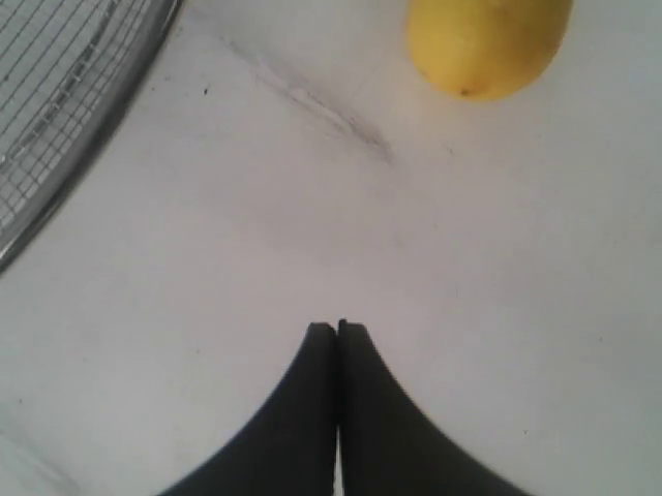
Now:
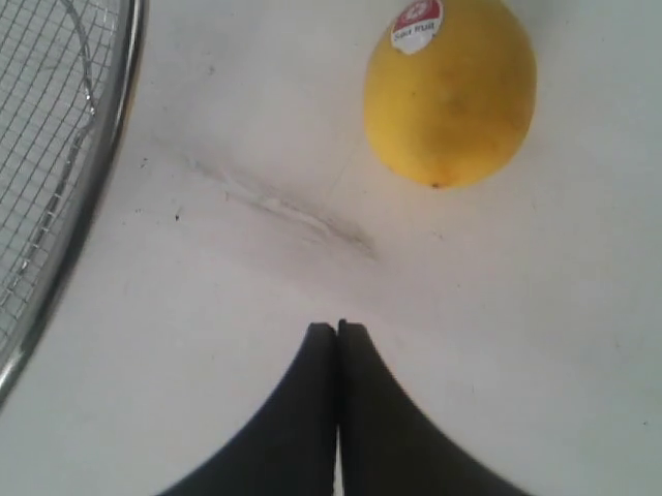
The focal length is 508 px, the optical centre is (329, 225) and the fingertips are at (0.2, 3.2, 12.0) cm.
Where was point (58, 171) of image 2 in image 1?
[95, 22]
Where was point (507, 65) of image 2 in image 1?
out of view
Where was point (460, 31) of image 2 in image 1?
out of view
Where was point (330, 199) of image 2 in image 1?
[355, 99]
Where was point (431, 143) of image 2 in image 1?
[473, 47]
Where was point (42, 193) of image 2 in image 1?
[76, 43]
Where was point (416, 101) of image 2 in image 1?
[467, 4]
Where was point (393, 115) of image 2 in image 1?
[441, 16]
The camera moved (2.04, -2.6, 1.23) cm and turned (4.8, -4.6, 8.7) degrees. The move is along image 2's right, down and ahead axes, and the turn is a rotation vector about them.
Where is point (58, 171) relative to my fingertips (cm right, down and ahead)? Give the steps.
Same point in image 1: (95, 22)
Lens distortion: small
With the camera's turn undone = (95, 22) rotated by (-4.8, 4.6, -8.7) degrees = (125, 108)
Disparity in x = 125 - 58 = 67 px
Pixels from centre = 125 - 329 = -204 px
Depth = (focal length · move right - pixels from centre · move ahead) / disparity = (508 · 2.04 - (-204) · 1.23) / 67 = (1036.32 - (-250.92)) / 67 = 1287.24 / 67 = 19.2 cm
Right of the camera = (x - centre x) · depth / focal length = (58 - 329) · 19.2 / 508 = -10.2 cm
Down from the camera = (y - centre y) · depth / focal length = (171 - 225) · 19.2 / 508 = -2.0 cm
Offset = (right, down, depth) - fingertips = (-10.2, -2.0, 19.2) - (0.2, 3.2, 12.0) = (-10.4, -5.2, 7.2) cm
Between the fingers? no
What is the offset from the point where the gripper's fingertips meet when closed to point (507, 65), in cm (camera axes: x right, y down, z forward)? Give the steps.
Same point in image 1: out of view, so can't triangulate
Estimated depth ≈ 14.8 cm
Right of the camera = (x - centre x) · depth / focal length = (507 - 329) · 14.8 / 508 = 5.2 cm
Down from the camera = (y - centre y) · depth / focal length = (65 - 225) · 14.8 / 508 = -4.7 cm
Offset = (right, down, depth) - fingertips = (5.2, -4.7, 14.8) - (0.2, 3.2, 12.0) = (5.0, -7.9, 2.8) cm
Between the fingers? no
